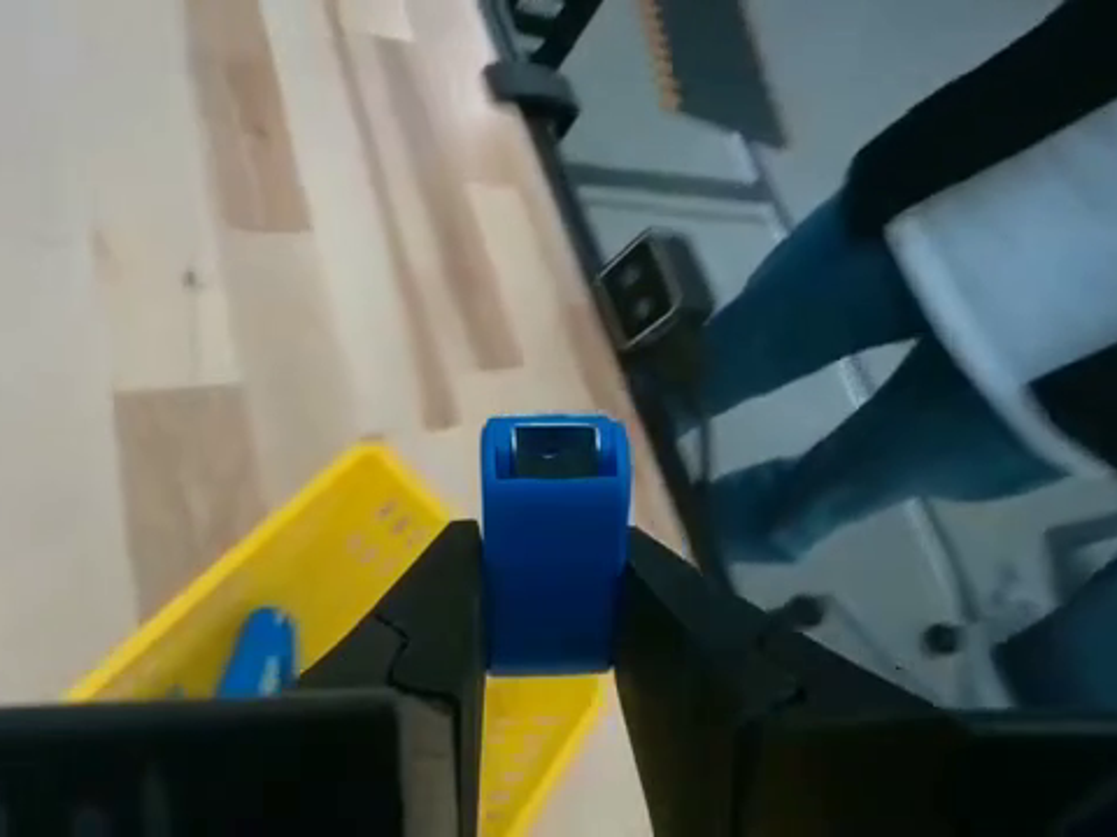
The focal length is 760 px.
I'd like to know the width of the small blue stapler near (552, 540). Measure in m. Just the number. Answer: 0.018
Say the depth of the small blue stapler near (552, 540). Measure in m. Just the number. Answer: 0.090
